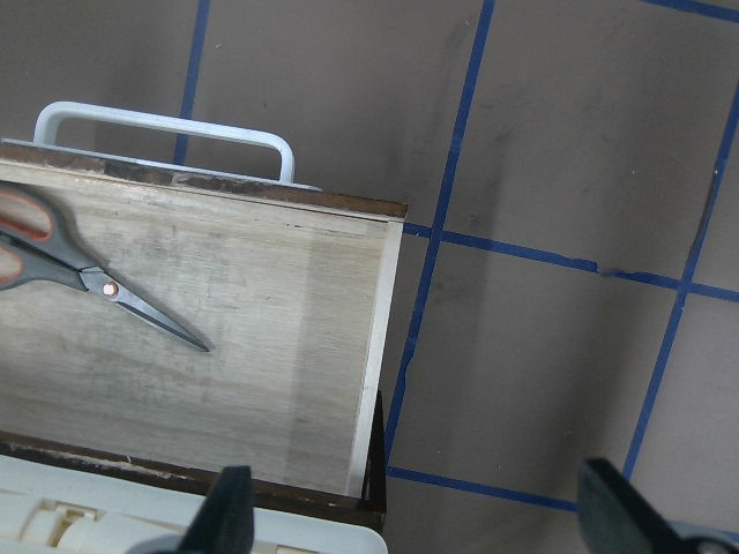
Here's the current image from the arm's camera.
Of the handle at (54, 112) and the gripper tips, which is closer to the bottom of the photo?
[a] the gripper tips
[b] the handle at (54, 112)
a

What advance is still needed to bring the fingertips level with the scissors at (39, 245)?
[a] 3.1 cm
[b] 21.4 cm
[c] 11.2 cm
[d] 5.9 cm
b

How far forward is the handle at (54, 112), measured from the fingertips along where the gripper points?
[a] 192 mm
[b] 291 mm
a

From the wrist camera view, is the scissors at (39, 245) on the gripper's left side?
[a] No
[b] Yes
b

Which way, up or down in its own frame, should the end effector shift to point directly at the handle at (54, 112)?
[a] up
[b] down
a

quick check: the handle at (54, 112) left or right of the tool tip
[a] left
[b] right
a

